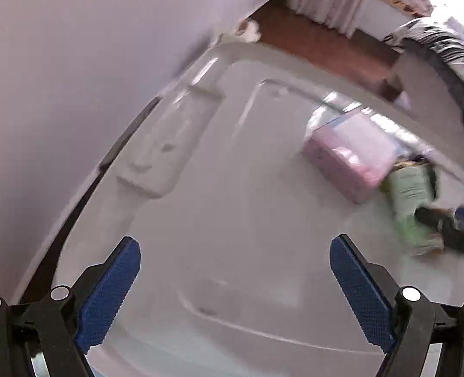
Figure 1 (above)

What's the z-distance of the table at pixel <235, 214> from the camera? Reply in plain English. 23.5 centimetres.
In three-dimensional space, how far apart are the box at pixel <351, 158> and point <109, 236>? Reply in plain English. It comes to 24.6 centimetres.
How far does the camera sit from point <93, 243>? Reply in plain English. 18.7 centimetres from the camera.
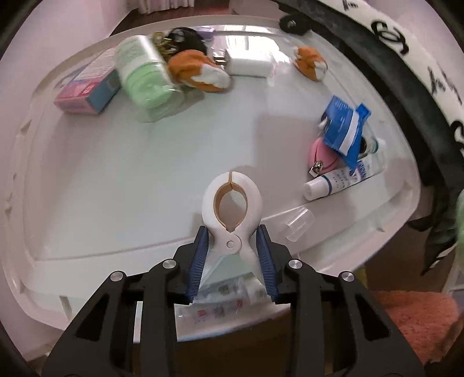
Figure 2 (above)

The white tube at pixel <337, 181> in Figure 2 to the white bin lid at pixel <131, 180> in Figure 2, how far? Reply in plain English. Approximately 18.5 centimetres.
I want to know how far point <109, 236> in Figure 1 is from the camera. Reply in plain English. 19.6 centimetres, roughly.
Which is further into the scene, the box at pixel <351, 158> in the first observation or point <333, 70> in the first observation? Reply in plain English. It's point <333, 70> in the first observation.
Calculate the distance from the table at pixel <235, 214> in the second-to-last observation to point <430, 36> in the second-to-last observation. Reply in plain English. Best guess: 130.0 centimetres.
